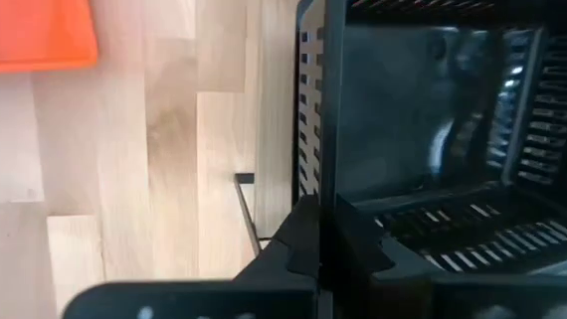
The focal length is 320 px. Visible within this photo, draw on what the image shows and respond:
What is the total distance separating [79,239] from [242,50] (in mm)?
244

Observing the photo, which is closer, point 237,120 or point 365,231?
point 365,231

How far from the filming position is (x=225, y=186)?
0.34 meters

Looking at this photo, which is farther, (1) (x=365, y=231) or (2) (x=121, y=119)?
(2) (x=121, y=119)

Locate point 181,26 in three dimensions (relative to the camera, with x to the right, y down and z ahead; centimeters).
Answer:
(-9.3, -12.1, 29.4)

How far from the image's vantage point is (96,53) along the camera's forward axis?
0.28 meters

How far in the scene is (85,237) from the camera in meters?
0.32

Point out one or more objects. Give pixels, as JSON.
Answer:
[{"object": "black basket", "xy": [327, 171]}]

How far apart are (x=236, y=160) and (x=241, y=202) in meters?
0.05

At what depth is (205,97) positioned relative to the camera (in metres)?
0.31

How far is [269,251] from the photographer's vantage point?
0.227ft

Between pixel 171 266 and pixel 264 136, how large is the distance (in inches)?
6.68

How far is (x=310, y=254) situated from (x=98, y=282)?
0.34m

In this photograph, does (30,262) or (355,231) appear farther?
(30,262)

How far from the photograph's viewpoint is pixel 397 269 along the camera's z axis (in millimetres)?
62

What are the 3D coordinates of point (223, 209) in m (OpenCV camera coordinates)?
(-0.063, 0.052, 0.340)

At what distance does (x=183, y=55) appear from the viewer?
0.983 feet

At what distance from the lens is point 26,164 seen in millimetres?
293
